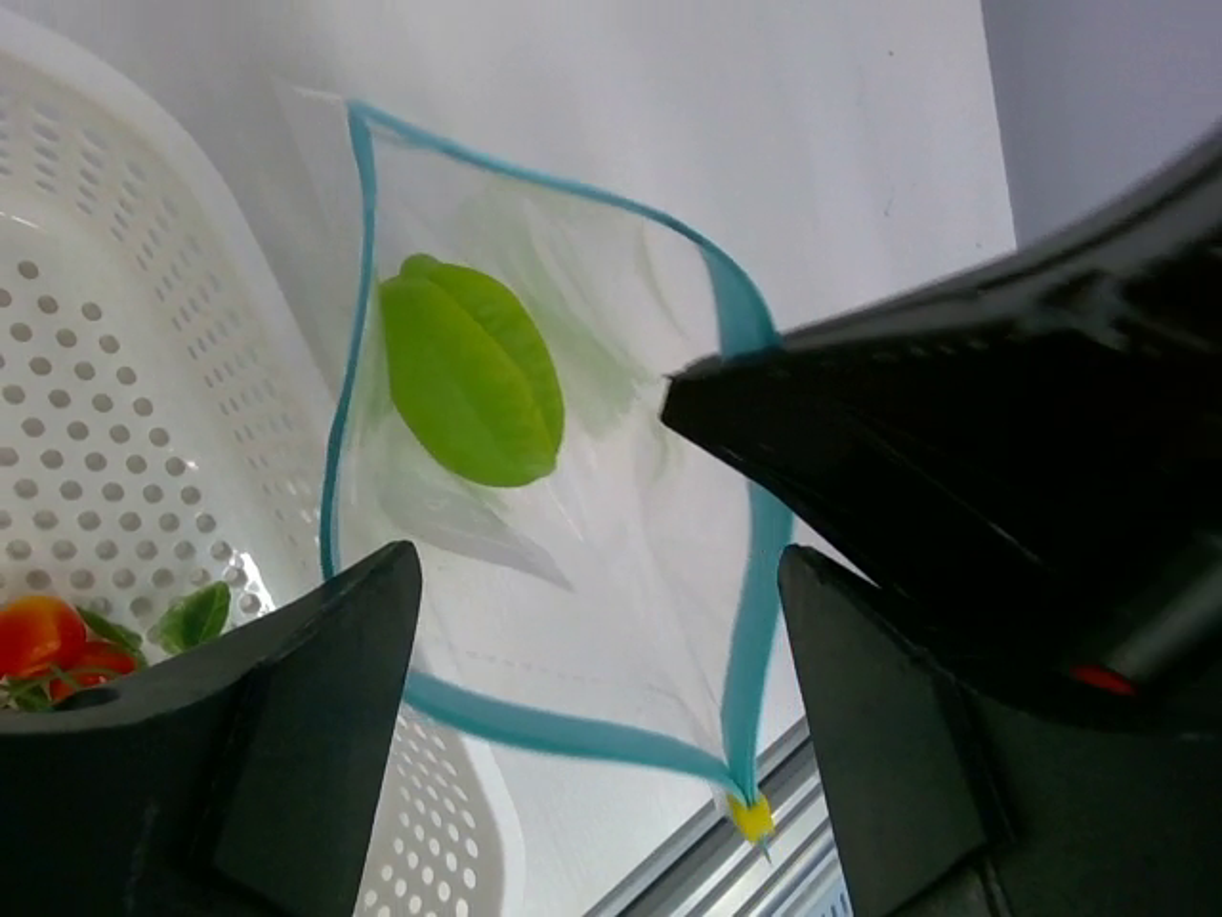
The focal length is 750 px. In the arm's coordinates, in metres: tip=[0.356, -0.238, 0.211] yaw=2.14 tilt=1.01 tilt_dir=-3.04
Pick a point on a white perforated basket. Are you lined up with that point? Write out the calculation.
White perforated basket: pixel (167, 400)
Where the gripper would land, going straight down: (327, 504)
Gap right in the picture: about -0.058 m
Gap up in the picture: about 0.039 m
Picture right, in the arm's axes = (cos(yaw), sin(yaw)) = (cos(2.14), sin(2.14)) = (-0.539, 0.842)
Picture up, in the arm's axes = (-sin(yaw), cos(yaw)) = (-0.842, -0.539)
Move = gap right * picture right + gap up * picture up = -0.058 * (-0.539, 0.842) + 0.039 * (-0.842, -0.539) = (-0.002, -0.070) m
Goal = tip + move = (0.356, -0.238) + (-0.002, -0.070) = (0.354, -0.308) m
Distance to move = sqrt((-0.002)^2 + (-0.070)^2) = 0.070 m
Lined up (within 0.02 m)? 0.070 >= 0.02, so no
